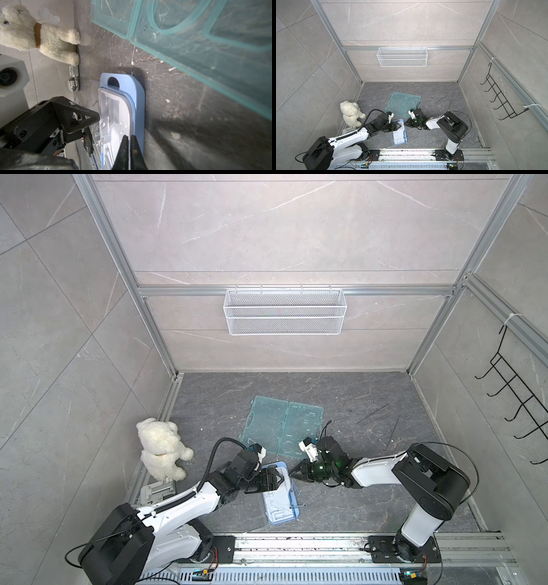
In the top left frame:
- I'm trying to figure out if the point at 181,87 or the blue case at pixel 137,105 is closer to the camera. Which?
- The point at 181,87 is closer to the camera.
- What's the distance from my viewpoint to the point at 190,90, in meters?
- Somewhere near 0.069 m.
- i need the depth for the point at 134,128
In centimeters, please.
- The point at 134,128 sits about 9.9 cm away.
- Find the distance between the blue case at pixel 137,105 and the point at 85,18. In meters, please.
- Around 0.296 m, point to point.
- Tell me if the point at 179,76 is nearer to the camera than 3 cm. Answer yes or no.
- no
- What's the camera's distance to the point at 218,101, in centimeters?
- That's 5.7 cm.
